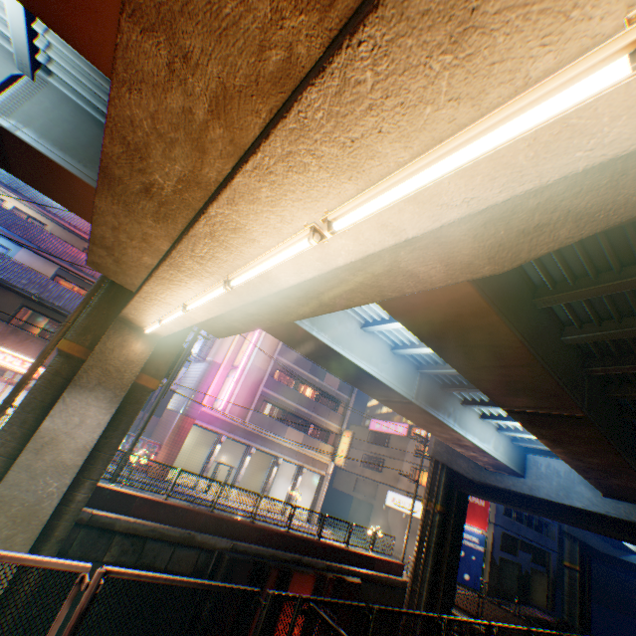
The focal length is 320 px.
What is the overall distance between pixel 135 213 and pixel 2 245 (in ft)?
76.5

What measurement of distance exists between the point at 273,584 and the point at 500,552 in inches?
1063

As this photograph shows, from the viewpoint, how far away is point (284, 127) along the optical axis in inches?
96.6

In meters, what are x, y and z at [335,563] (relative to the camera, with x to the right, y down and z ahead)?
(1.00, 13.60, 17.61)

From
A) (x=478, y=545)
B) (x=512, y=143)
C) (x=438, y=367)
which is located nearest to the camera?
(x=512, y=143)

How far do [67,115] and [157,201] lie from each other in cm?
421

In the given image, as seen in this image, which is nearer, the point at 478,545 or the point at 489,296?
the point at 489,296

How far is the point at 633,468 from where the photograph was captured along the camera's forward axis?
10.6 metres

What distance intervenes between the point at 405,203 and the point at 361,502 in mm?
48487

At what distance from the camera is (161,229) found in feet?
19.0

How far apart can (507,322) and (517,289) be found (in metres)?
1.02

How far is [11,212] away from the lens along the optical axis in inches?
835

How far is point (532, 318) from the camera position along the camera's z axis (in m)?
7.02

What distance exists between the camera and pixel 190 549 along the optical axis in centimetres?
1344

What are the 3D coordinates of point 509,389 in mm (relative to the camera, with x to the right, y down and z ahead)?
(5150, 1927, 8566)

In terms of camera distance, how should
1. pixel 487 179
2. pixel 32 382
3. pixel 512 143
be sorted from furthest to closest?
pixel 32 382 > pixel 487 179 > pixel 512 143

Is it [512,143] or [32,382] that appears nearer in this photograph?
[512,143]

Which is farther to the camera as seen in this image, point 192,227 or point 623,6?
point 192,227

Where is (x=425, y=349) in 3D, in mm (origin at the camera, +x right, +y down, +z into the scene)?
(3732, 1101, 11038)

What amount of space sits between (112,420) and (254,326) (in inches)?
244

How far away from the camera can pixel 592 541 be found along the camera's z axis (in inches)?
1271

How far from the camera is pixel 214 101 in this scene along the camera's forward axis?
10.4 feet

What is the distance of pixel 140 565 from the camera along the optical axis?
12337 mm
